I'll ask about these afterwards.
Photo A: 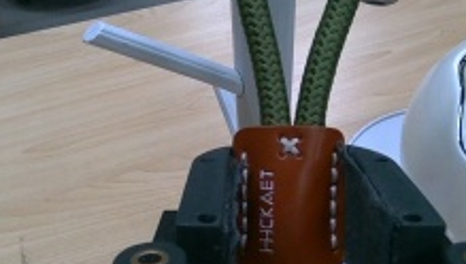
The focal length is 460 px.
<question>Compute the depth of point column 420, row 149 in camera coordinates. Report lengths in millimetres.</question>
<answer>That's 220 mm.</answer>
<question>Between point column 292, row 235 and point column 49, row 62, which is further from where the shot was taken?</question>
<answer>That would be point column 49, row 62.</answer>
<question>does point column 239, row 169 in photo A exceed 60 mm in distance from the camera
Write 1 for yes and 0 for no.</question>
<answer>1</answer>
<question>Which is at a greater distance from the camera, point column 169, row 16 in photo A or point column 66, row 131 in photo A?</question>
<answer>Point column 169, row 16 in photo A is further away.</answer>
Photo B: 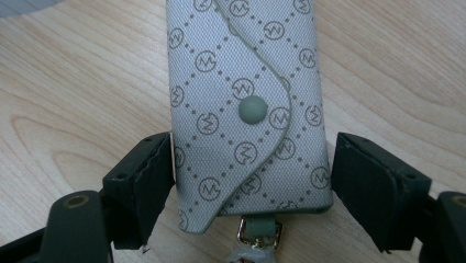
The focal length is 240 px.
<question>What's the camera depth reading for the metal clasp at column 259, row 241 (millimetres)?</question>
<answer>Somewhere near 98 mm.</answer>
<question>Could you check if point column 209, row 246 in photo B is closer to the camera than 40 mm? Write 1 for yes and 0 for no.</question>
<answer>0</answer>
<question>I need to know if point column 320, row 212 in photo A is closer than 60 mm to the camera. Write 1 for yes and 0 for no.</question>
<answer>0</answer>
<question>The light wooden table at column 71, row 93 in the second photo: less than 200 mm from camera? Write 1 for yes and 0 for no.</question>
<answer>1</answer>
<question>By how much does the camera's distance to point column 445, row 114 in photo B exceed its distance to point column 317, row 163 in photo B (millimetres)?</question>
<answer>Estimated 30 mm.</answer>
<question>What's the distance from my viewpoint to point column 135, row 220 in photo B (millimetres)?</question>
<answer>It's roughly 65 mm from the lens.</answer>
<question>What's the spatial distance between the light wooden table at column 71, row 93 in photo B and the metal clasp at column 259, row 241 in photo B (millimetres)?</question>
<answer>Around 113 mm, point to point.</answer>
